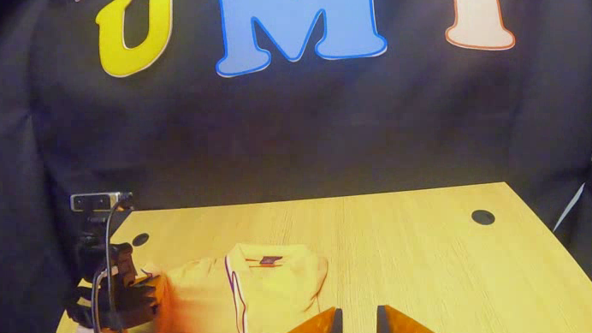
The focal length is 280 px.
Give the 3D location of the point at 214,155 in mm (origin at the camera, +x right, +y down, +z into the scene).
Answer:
(-209, -35, 679)

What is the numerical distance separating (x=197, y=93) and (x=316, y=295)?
550mm

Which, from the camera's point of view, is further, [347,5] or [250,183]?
[250,183]

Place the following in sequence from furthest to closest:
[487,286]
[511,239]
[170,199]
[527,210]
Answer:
1. [170,199]
2. [527,210]
3. [511,239]
4. [487,286]

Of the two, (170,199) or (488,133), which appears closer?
(488,133)

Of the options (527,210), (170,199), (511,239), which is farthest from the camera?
(170,199)

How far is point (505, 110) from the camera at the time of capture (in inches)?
20.05

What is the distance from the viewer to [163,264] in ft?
1.709

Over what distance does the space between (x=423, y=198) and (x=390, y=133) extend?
7.88 inches

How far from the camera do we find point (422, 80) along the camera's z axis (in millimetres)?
532

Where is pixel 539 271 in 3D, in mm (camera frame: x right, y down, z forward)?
(408, 200, 298)

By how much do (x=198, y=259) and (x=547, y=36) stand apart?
3.269 feet

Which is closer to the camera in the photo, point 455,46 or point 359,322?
point 359,322

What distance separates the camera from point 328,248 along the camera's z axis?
1.659 feet

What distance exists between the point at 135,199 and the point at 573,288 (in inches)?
43.25

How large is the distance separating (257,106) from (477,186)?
23.83 inches

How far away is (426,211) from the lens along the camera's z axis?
0.557m

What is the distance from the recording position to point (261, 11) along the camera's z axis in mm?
508

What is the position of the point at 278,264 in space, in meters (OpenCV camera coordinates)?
(-0.039, 0.203, 0.483)

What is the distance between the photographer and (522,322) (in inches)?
9.01

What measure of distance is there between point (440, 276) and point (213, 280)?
408 millimetres

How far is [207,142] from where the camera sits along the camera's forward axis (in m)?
0.665

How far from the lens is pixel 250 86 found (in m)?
0.594
